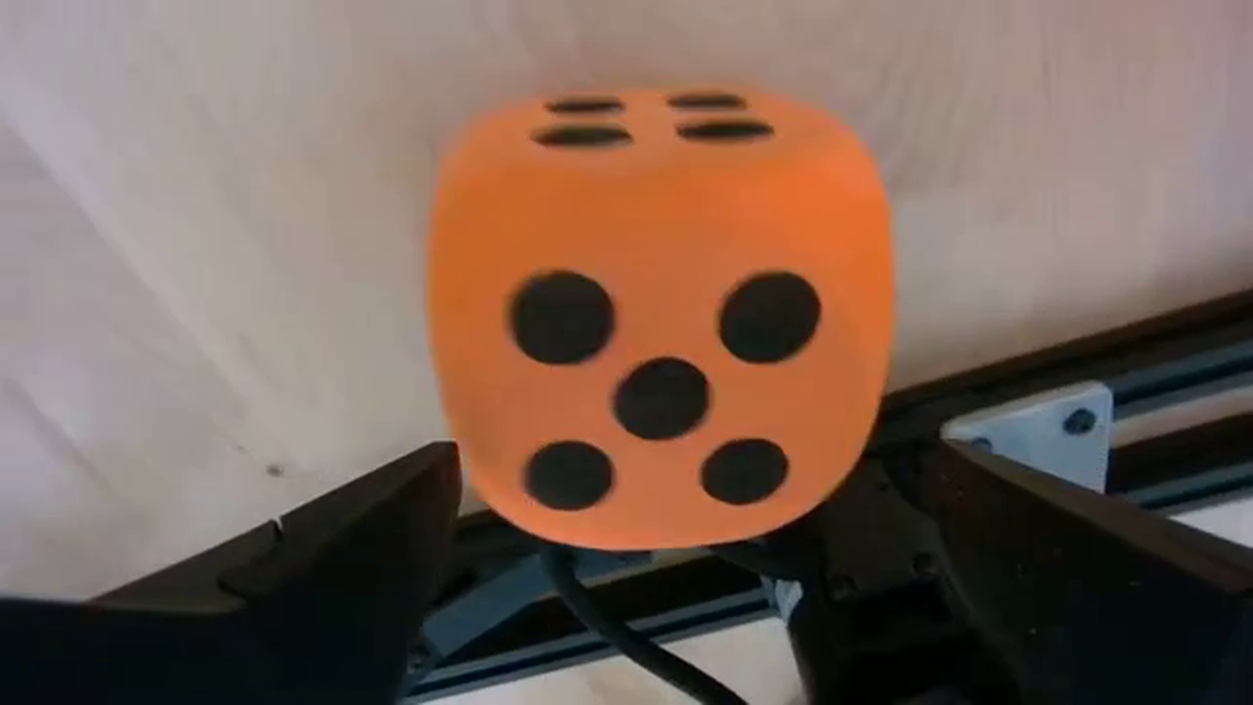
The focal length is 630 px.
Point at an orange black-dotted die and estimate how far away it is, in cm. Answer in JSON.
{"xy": [662, 392], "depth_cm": 10.6}
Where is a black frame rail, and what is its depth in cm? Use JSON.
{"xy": [1160, 367], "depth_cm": 18.9}
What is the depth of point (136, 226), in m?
0.167
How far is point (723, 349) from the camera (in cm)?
10.2
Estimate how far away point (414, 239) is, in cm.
17.4
